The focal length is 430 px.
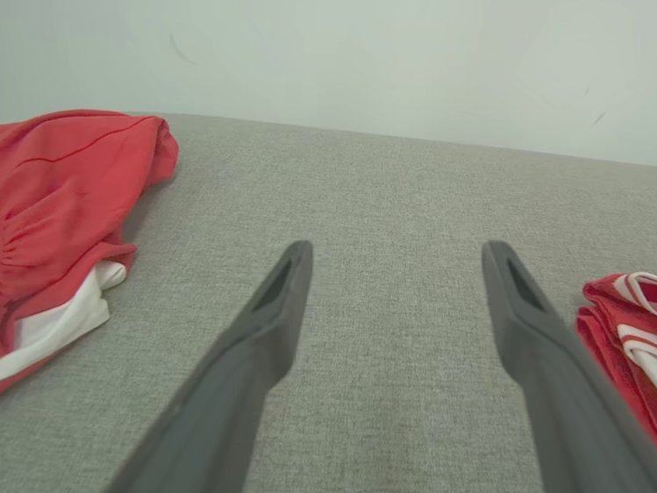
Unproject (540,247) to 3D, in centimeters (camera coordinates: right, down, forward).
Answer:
(13.2, 0.1, 25.3)

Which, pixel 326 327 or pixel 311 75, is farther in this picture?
pixel 311 75

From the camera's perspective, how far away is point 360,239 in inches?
10.12

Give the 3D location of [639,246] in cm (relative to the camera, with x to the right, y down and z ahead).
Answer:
(20.7, 0.2, 25.9)

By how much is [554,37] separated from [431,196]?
34.0 cm

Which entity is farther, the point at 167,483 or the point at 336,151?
the point at 336,151

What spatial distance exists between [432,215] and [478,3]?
333mm

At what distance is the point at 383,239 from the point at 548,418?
19.5cm

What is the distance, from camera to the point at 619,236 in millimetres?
266

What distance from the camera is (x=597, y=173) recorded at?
0.355 metres

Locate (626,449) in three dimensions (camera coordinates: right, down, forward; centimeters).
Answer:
(4.0, 2.8, 5.4)

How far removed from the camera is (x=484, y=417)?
0.175m

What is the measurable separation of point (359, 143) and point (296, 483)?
28.4 centimetres

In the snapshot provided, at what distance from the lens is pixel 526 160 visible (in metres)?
0.362

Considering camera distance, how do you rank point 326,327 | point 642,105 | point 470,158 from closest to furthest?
point 326,327
point 470,158
point 642,105

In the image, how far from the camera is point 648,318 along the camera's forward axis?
18.3cm

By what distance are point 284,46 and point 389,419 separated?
0.468 m

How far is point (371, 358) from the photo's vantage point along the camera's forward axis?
0.195 metres

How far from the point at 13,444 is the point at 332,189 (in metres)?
0.207

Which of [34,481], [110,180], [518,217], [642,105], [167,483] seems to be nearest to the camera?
[167,483]

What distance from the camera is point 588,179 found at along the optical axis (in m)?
0.338

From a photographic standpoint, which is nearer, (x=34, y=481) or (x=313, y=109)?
(x=34, y=481)

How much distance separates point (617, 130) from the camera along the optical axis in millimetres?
520
